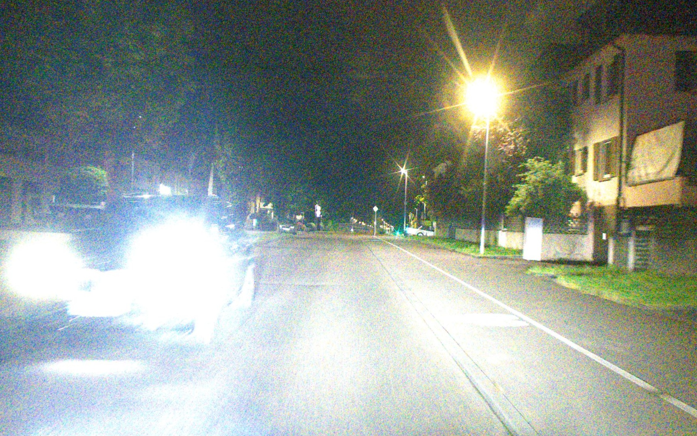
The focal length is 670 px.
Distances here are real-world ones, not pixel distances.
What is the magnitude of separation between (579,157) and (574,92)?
280cm

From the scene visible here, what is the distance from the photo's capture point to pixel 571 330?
906cm

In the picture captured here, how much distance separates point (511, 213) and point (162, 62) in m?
17.2

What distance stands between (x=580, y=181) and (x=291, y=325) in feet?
69.5

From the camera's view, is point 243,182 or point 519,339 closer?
point 519,339

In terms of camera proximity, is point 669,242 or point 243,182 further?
point 243,182

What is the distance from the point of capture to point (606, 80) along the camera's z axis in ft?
84.0

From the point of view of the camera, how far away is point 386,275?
18.1 m

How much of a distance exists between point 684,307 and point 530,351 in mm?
5221

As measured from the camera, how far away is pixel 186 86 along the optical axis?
54.3ft

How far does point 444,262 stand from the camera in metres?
22.8

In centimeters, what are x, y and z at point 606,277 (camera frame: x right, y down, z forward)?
(606, 132, 1552)

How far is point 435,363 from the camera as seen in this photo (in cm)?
707

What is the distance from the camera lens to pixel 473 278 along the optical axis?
16.8 m

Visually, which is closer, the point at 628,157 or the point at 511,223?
the point at 628,157

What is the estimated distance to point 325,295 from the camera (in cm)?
1323

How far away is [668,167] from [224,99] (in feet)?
70.7

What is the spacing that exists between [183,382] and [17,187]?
41.9 m

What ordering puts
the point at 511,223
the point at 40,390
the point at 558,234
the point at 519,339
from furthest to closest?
the point at 511,223 → the point at 558,234 → the point at 519,339 → the point at 40,390

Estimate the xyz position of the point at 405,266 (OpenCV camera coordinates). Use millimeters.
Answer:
(1757, 1438, 20707)

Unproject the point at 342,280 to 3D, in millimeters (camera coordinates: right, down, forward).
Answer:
(-152, 1453, 16317)

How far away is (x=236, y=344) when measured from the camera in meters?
8.10

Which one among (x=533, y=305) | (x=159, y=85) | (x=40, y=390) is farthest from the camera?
(x=159, y=85)
